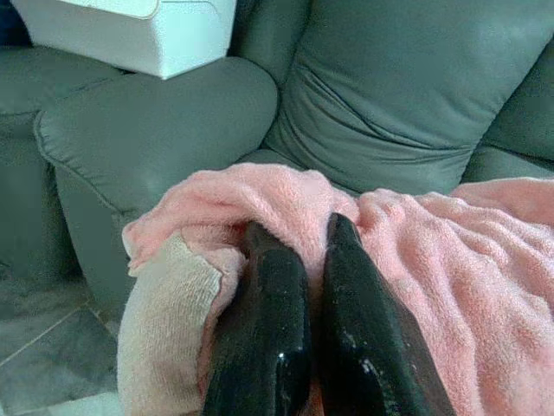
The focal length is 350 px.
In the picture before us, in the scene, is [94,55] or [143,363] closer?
[143,363]

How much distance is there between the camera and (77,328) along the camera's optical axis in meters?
0.895

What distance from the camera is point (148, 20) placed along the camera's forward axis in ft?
2.005

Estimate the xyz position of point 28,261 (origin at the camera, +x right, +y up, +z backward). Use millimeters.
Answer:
(-624, -134, -867)

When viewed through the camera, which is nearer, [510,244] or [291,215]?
[291,215]

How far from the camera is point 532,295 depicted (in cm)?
10.2

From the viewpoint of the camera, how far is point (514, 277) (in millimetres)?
113

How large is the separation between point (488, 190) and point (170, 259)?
162 mm

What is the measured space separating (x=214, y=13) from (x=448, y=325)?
896 mm

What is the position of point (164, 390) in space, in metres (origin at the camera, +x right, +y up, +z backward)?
(-0.024, -0.038, -0.073)

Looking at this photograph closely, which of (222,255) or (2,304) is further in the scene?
(2,304)

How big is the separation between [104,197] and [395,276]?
21.14 inches

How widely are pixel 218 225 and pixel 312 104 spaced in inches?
33.74

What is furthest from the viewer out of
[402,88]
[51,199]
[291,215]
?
[402,88]

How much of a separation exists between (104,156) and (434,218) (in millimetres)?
532

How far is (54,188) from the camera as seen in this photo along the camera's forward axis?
67.1cm

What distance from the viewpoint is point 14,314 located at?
0.881m

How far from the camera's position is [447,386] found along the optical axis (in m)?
0.078

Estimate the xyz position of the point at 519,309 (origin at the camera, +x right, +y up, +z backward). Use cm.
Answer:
(6.4, -2.8, -9.5)

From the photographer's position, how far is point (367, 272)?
0.231 feet

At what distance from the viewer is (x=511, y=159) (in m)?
0.921

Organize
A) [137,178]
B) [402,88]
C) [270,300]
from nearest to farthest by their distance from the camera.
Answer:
1. [270,300]
2. [137,178]
3. [402,88]
